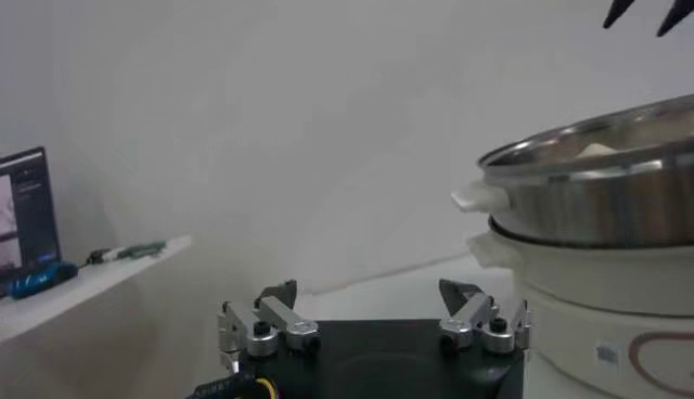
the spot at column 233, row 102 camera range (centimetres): 73.2
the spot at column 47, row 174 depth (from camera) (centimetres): 70.4
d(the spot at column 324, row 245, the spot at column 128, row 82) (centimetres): 53.6
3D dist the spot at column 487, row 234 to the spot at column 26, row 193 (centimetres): 85.3
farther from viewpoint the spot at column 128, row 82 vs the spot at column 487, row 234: spot at column 128, row 82
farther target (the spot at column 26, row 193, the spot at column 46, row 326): spot at column 46, row 326
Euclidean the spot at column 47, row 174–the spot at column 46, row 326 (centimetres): 39.7
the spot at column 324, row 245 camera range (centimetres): 76.4
